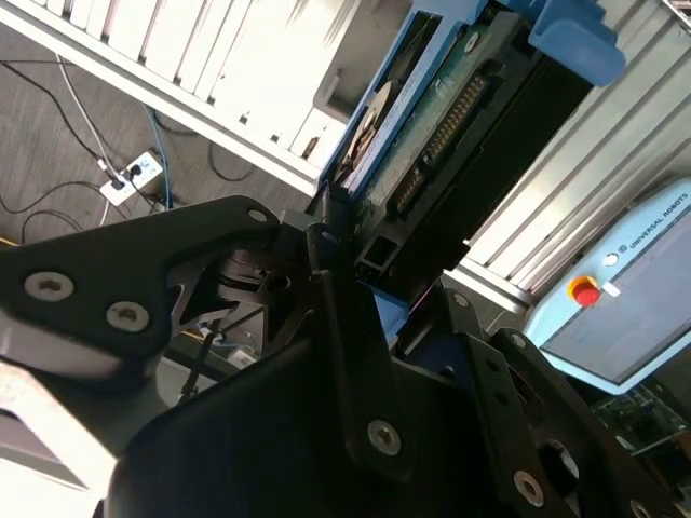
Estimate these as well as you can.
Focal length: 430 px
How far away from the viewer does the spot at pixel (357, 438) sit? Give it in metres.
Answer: About 0.062m.
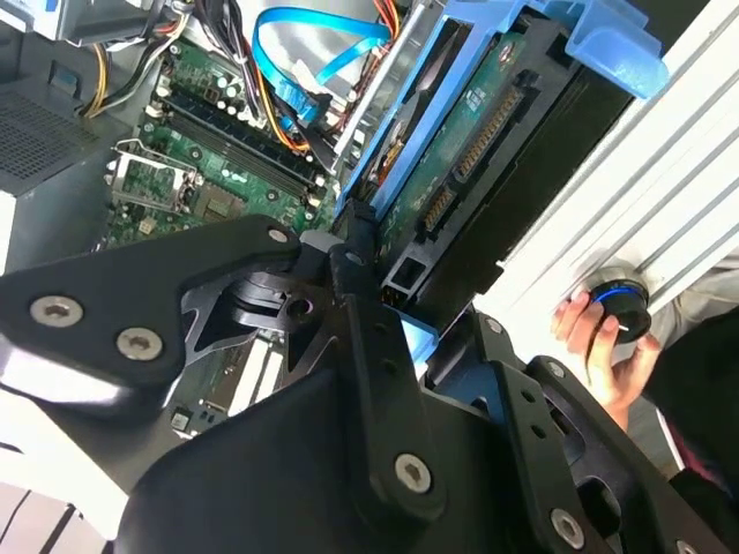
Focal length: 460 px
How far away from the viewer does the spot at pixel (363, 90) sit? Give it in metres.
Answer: About 0.308m.
